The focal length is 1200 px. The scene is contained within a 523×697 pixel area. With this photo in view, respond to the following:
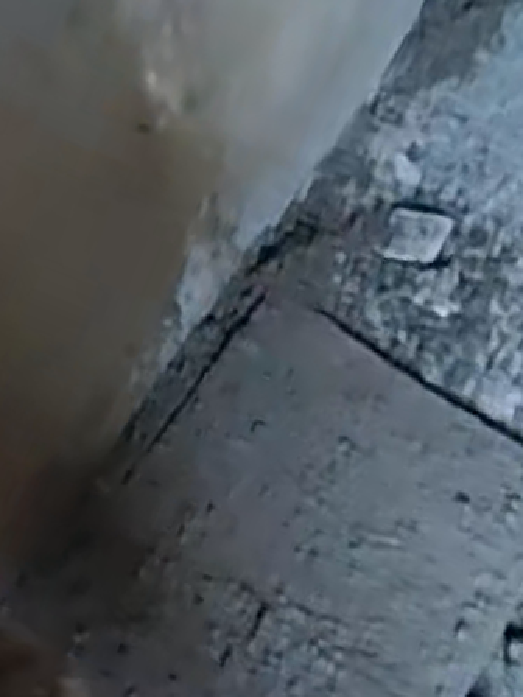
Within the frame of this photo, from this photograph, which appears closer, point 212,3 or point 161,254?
point 212,3

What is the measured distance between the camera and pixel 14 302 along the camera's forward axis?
3.883ft

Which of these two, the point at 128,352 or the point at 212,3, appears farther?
the point at 128,352

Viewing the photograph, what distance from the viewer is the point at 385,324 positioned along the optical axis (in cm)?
173.3

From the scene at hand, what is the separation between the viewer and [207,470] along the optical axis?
1.597m

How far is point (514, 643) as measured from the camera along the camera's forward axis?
1547 millimetres

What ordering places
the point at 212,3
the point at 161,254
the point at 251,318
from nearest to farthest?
the point at 212,3 → the point at 161,254 → the point at 251,318

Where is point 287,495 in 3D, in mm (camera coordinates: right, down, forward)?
(34, 194, 1586)

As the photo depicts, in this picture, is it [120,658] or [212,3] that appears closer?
[212,3]

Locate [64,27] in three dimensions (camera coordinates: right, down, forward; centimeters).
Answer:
(-17.1, -27.9, 104.3)

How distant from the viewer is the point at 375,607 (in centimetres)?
151.0

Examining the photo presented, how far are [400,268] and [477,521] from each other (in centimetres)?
42.2

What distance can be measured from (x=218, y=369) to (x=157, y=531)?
0.819 feet

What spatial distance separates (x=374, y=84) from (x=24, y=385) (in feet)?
2.951

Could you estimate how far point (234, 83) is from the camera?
1362mm

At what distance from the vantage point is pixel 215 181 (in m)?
1.432

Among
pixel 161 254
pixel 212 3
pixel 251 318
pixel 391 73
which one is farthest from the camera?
pixel 391 73

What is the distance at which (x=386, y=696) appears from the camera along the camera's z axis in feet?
4.778

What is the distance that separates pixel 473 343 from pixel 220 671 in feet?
1.986

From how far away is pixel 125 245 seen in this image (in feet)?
4.327

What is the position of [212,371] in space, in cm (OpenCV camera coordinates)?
(-6.8, 3.1, 166.5)

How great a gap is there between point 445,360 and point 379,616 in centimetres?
40.3

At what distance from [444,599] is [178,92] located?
71.6cm
